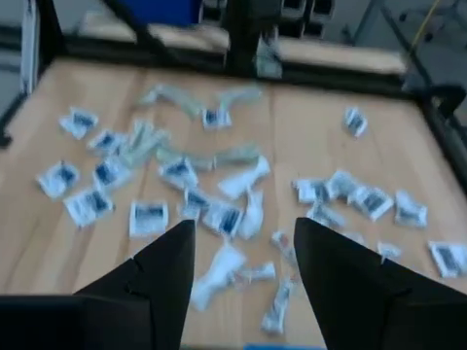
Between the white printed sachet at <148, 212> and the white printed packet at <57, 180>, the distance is 138 mm.
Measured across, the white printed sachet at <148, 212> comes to 49 mm.
